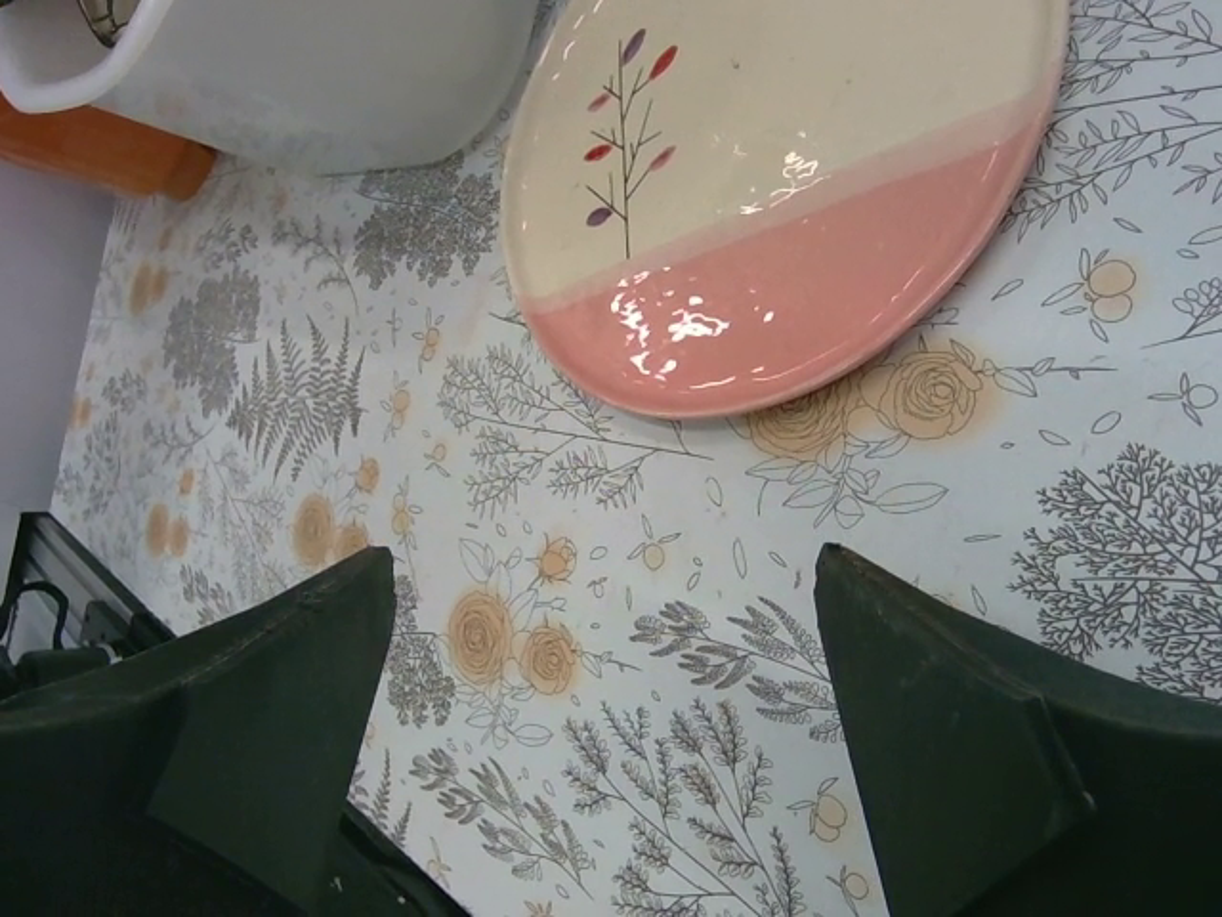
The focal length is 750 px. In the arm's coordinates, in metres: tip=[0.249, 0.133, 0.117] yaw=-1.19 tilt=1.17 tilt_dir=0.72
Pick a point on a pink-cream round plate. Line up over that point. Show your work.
Pink-cream round plate: at (753, 186)
Spot straight below the gripper: (822, 578)
Gap right in the image: about -0.013 m
Gap up in the image: about 0.130 m
Image right, in the arm's axes = (cos(yaw), sin(yaw)) = (cos(-1.19), sin(-1.19)) = (0.372, -0.928)
Image up, in the arm's axes = (-sin(yaw), cos(yaw)) = (0.928, 0.372)
Move = gap right * image right + gap up * image up = -0.013 * (0.372, -0.928) + 0.130 * (0.928, 0.372) = (0.116, 0.060) m
Target = tip + move = (0.249, 0.133) + (0.116, 0.060) = (0.365, 0.193) m
Distance to move = sqrt(0.116^2 + 0.060^2) = 0.131 m
Already lined up (within 0.02 m)? 0.131 >= 0.02, so no
